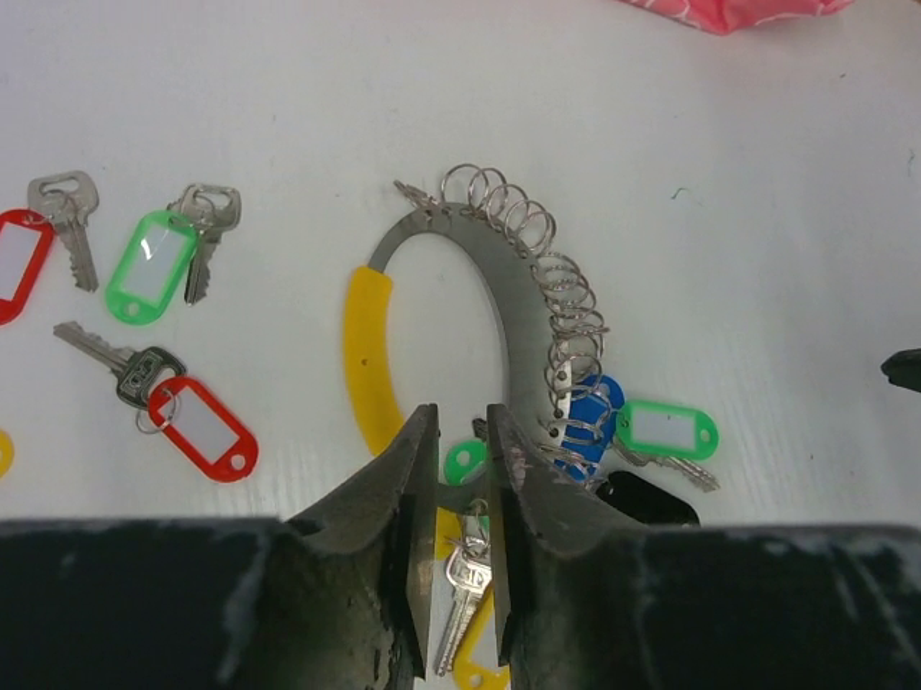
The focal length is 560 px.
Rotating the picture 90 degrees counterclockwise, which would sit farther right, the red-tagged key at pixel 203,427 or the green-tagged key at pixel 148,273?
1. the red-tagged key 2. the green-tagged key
1

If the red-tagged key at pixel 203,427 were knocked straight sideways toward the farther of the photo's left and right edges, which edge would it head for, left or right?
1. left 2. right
2

